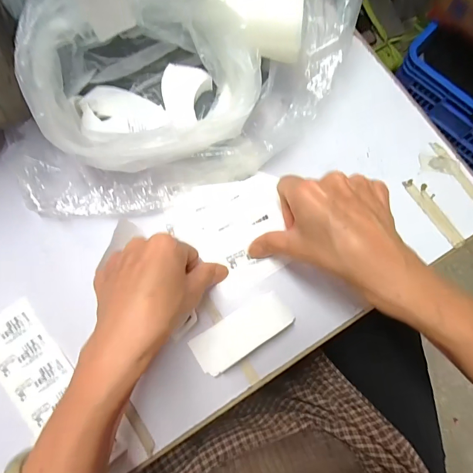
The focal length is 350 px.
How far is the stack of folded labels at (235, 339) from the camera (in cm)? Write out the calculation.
Edges: (197, 362), (285, 305)
Actual size ≈ 9.2 cm
Apparent size = sqrt((285 - 197)^2 + (362 - 305)^2) = 105 px
Distance from the camera = focal length * actual size / apparent size = 350 * 9.2 / 105 = 30.7 cm
